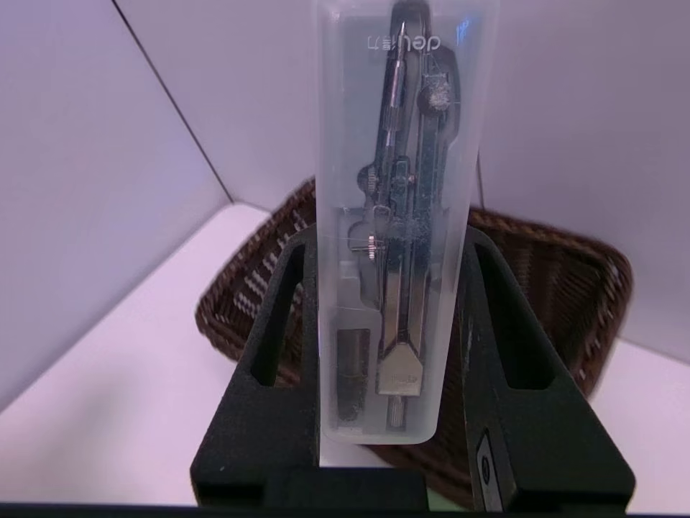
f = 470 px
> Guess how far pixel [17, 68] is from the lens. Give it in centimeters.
Roughly 44cm.
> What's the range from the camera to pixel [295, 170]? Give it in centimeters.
Roughly 51cm.
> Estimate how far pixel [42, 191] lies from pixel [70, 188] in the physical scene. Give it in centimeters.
Roughly 3cm.
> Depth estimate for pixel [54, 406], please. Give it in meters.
Roughly 0.49m.
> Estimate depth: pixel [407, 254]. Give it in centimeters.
Roughly 11cm.
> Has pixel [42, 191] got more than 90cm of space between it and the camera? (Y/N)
N.
